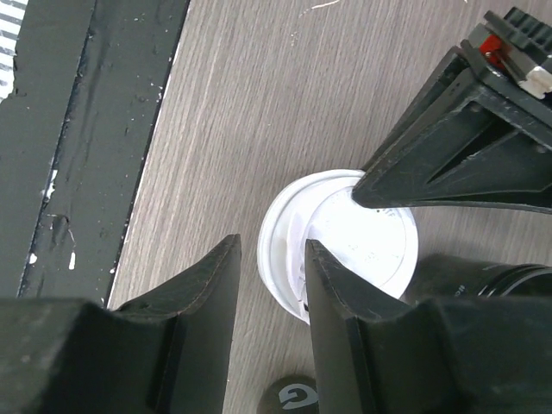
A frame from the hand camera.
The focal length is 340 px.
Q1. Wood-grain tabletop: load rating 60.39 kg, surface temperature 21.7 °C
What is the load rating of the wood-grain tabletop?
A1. The tabletop's load rating is 60.39 kg.

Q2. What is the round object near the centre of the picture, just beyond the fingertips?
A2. A white lid

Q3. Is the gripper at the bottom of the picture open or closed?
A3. The gripper is open, with a gap between its two fingers.

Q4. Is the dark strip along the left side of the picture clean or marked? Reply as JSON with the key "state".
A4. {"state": "marked"}

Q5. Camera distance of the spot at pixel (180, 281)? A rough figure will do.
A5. 9 cm.

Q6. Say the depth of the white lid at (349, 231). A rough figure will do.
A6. 18 cm.

